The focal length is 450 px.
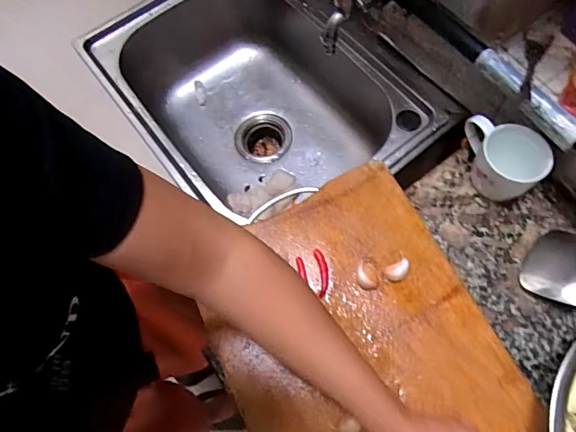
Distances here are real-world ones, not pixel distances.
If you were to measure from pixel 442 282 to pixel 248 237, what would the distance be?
0.289 m

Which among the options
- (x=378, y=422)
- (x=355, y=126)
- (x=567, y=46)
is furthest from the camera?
(x=355, y=126)

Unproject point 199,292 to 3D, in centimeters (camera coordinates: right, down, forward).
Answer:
(-6.6, 5.6, 34.1)

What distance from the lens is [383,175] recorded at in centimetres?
57.9

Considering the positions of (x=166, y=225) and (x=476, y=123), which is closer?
(x=166, y=225)

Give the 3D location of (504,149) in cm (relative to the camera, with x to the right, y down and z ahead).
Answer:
(25.7, -7.9, 51.2)

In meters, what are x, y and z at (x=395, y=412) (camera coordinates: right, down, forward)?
(0.086, 0.157, 0.363)

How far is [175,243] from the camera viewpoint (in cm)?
31.8

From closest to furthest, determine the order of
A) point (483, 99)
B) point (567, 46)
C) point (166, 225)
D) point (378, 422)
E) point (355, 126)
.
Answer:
point (166, 225) → point (378, 422) → point (567, 46) → point (483, 99) → point (355, 126)

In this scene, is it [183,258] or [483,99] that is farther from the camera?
[483,99]

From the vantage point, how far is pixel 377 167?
0.585m

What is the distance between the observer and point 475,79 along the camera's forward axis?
57.4cm

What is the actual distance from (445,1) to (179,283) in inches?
17.98

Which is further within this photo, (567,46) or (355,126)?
(355,126)

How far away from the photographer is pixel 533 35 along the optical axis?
1.653 ft

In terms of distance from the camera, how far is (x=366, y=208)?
571 millimetres

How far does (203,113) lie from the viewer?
2.902 ft

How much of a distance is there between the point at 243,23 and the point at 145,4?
0.616 feet

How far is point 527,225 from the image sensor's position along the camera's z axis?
1.850 feet

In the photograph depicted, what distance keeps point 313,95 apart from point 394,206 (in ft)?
1.216

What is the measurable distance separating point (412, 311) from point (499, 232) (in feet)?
0.521

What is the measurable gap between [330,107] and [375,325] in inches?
18.09

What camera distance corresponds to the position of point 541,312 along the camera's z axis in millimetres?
529
